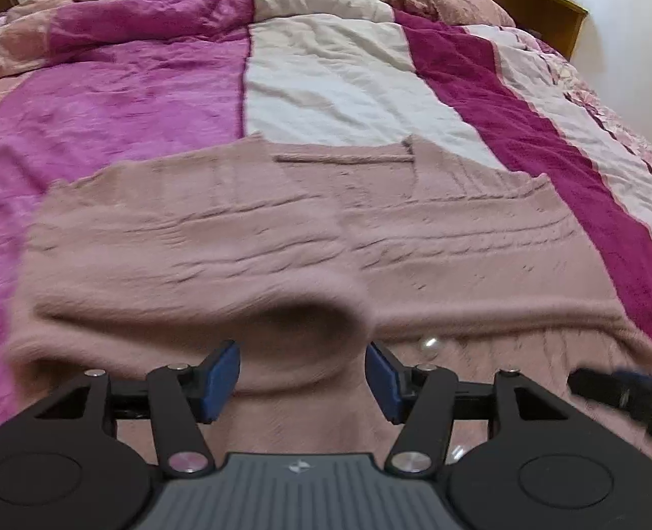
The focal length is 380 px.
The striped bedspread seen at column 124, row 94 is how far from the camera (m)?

0.398 m

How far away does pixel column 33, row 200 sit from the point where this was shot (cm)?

24.6 cm

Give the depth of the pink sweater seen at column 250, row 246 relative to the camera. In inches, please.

8.8 in

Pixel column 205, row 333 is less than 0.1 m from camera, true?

no

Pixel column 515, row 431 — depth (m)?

0.066 m

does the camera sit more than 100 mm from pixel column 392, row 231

yes

